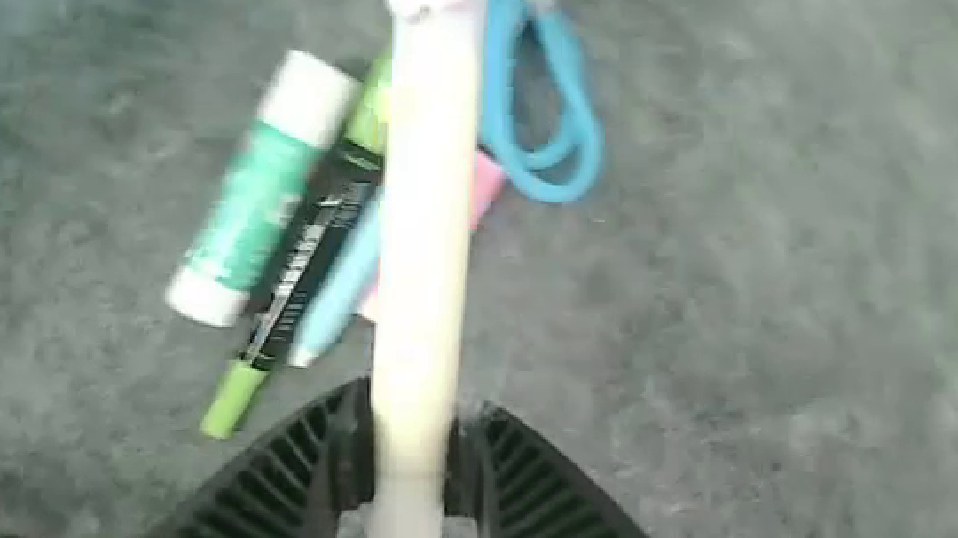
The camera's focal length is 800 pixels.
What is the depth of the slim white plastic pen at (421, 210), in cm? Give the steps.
True size ≈ 1.4 cm
Opposite edges: (382, 208), (469, 214)
Size in the image = √((469 − 382)² + (214 − 208)²) = 87 px
Distance from the camera = focal length × true size / size in the image = 800 × 1.4 / 87 = 12.9 cm
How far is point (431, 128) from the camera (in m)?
0.120
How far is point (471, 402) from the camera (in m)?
0.258
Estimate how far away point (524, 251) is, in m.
0.253
